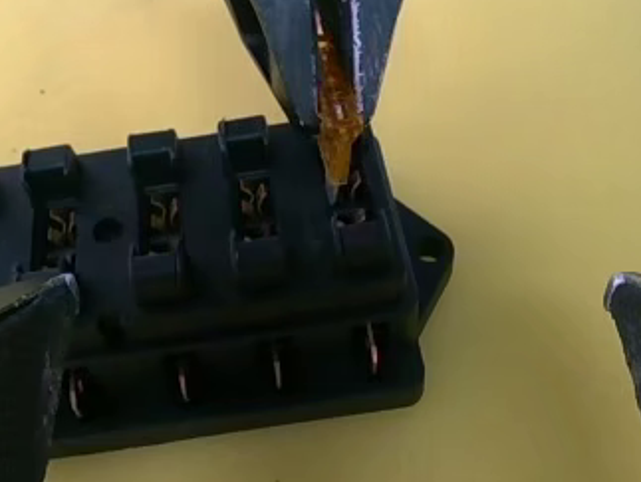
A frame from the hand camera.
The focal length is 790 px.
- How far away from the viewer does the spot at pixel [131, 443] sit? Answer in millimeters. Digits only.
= 125
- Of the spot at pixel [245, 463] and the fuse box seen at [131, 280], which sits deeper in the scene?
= spot at pixel [245, 463]
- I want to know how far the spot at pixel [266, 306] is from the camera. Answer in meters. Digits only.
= 0.114
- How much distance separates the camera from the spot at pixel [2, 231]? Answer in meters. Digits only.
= 0.119
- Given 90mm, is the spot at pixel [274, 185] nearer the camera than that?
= No.
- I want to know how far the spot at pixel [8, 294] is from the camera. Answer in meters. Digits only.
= 0.088
